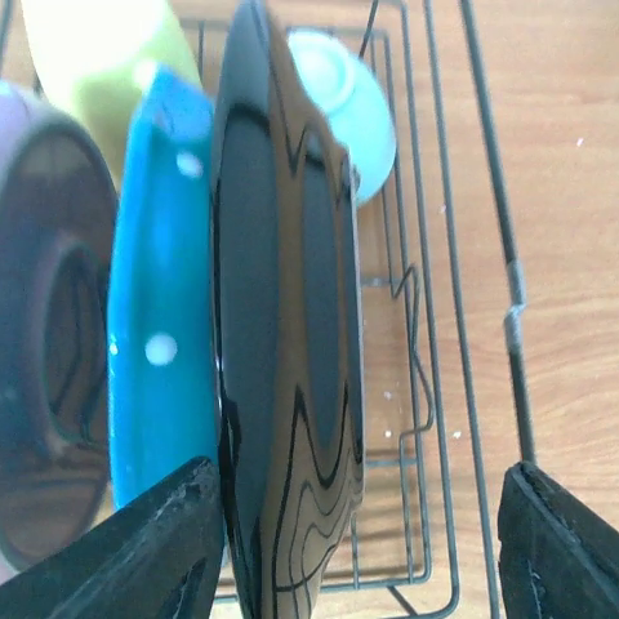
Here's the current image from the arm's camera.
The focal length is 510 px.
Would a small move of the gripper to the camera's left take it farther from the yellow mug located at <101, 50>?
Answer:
no
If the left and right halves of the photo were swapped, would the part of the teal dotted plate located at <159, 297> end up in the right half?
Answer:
yes
